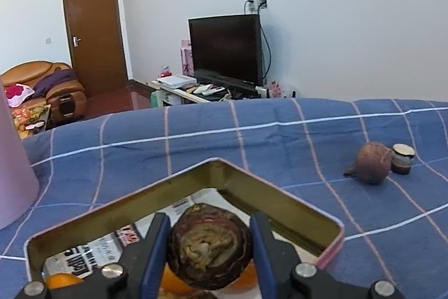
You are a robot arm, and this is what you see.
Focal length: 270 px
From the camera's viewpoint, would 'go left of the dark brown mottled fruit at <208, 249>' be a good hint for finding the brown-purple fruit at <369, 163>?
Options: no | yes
no
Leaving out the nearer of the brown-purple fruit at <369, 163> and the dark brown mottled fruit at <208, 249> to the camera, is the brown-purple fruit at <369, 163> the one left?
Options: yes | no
yes
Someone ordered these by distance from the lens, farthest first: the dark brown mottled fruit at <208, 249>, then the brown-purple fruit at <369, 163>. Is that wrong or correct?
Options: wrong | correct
wrong
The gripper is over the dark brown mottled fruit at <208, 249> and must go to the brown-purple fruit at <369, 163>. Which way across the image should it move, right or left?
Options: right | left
right
